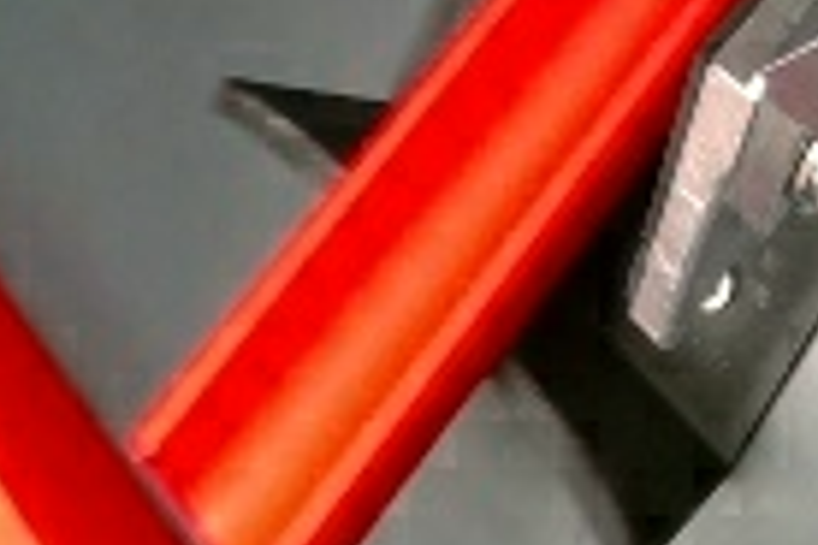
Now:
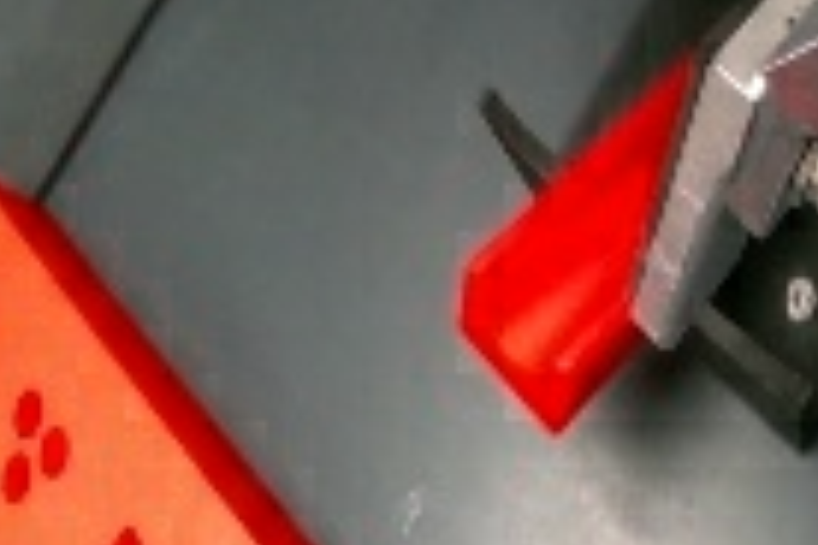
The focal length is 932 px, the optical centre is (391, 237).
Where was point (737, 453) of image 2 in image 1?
hidden
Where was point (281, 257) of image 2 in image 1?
[128, 207]
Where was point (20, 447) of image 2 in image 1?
out of view
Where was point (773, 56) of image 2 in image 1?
on the gripper
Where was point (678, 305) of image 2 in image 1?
on the gripper
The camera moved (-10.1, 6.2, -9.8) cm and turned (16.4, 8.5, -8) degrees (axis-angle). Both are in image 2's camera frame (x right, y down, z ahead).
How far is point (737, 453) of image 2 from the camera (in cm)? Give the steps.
Same point in image 1: hidden, so can't triangulate
Estimated depth ≈ 31.9 cm
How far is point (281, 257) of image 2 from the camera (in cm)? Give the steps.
Same point in image 1: (128, 207)
Lens distortion: small
Corrected for the turn = (128, 207) rotated by (-16.4, -8.5, 8) degrees = (-51, 434)
Shift in x = -51 - 281 = -332 px
Pixels from centre = -51 - 391 = -442 px
Depth = (focal length · move right - pixels from centre · move ahead) / shift = (932 · (-10.1) - (-442) · (-9.8)) / (-332) = (-9413.2 - 4331.6) / (-332) = -13744.8 / (-332) = 41.4 cm
